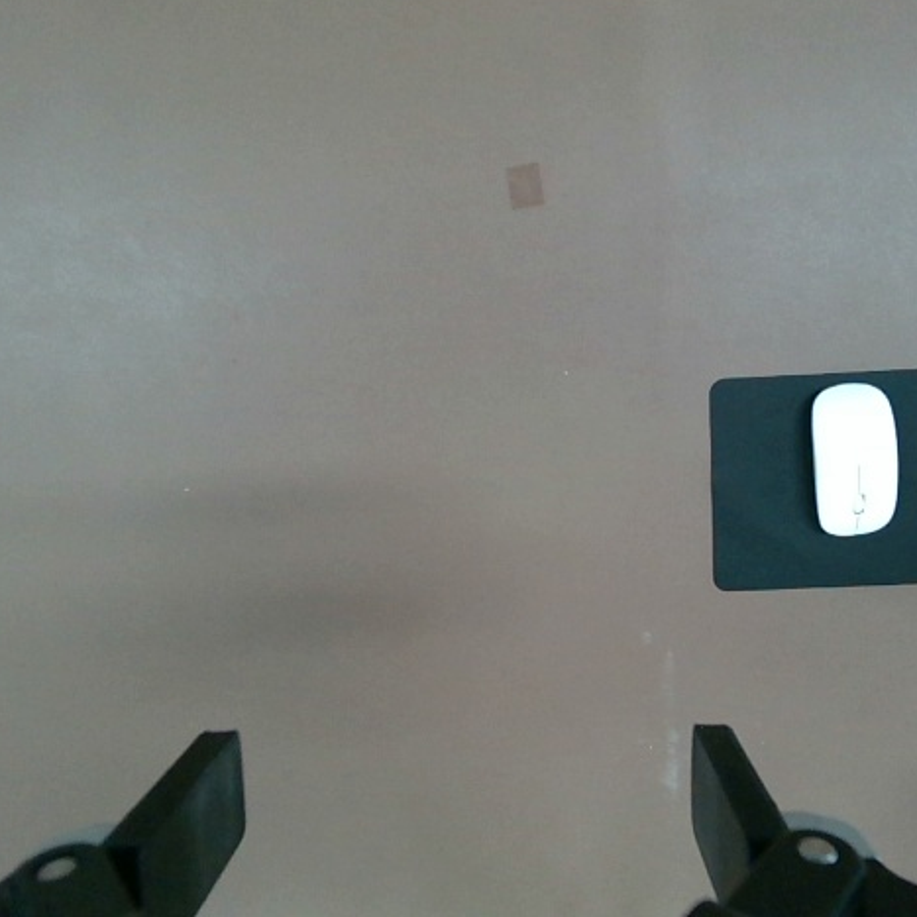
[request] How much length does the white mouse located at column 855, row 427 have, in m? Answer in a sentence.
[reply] It's 0.110 metres long.
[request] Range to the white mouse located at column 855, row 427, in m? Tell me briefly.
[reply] 0.536 metres or so.
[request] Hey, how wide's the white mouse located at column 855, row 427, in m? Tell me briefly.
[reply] Looks like 0.058 metres.
